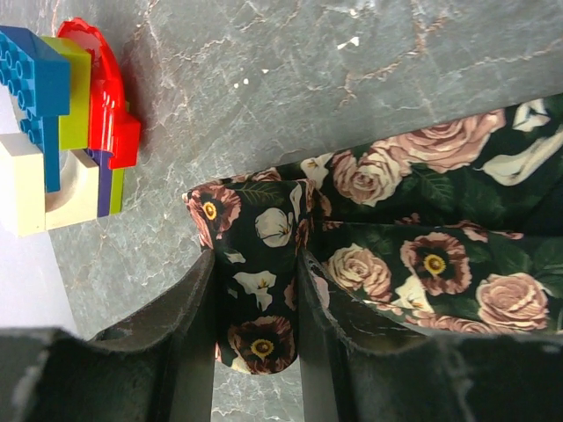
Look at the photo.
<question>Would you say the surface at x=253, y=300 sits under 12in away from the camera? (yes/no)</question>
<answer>yes</answer>
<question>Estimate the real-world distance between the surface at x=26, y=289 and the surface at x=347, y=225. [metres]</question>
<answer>0.504m</answer>
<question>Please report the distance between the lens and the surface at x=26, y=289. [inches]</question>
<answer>19.2in</answer>
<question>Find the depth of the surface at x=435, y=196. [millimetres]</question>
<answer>133mm</answer>
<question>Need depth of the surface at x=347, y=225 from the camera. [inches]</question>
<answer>6.2in</answer>
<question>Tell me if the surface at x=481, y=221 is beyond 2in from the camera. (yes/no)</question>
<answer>yes</answer>
